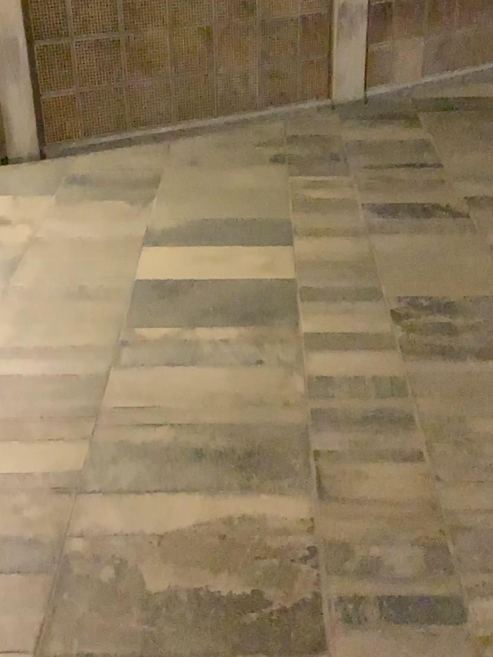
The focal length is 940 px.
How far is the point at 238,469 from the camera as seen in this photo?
2514 millimetres

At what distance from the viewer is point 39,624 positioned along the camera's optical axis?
208 cm

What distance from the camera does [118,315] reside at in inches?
128

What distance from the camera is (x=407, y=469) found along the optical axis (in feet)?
8.17

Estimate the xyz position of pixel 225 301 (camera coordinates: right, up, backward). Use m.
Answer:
(-0.07, 0.10, -3.31)

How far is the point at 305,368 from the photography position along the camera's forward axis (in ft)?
9.62

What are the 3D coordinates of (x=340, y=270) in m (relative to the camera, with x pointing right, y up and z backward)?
(0.35, 0.22, -3.50)

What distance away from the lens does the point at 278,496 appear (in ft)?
7.94

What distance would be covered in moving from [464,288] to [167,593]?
1692 mm

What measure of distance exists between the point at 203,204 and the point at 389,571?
224 centimetres

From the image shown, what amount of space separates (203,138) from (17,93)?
3.15ft

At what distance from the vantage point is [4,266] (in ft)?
11.8

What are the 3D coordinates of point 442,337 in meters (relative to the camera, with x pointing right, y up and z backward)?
(0.64, -0.03, -3.06)

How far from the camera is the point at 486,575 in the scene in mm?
2162

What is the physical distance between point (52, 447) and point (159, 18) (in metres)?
2.72

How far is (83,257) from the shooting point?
11.9 feet
